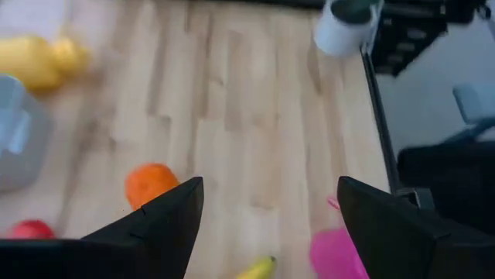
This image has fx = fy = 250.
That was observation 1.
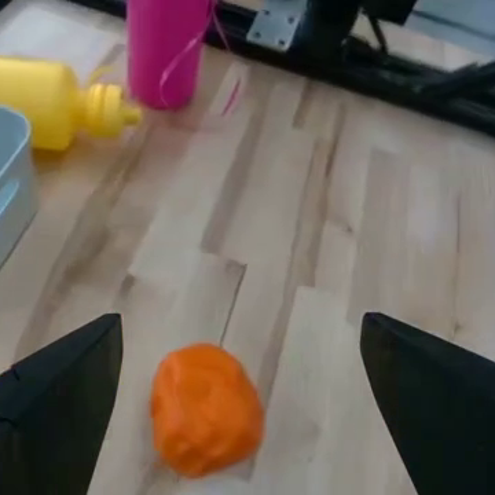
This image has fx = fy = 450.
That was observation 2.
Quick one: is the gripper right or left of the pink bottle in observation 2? right
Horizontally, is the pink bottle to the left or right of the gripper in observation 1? right
